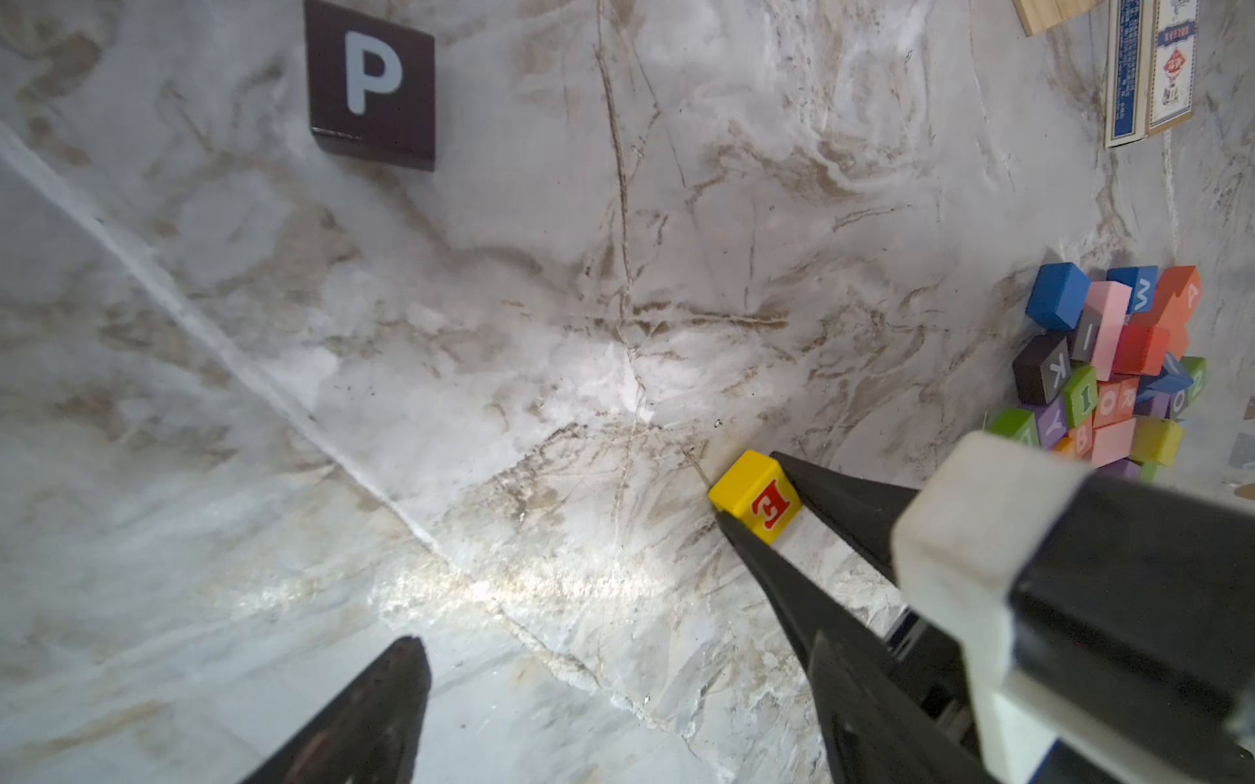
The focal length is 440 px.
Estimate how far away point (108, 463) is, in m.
0.117
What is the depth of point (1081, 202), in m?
0.278
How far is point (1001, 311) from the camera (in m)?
0.264
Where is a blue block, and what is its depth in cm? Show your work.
Location: (1056, 300)
Edge pixels: (1033, 287), (1084, 304)
Size in the image = sqrt((1084 - 1033)^2 + (304 - 287)^2) = 54 px
Real size: about 3.1 cm
Distance from the camera = focal length * real size / size in the image = 440 * 3.1 / 54 = 25.3 cm
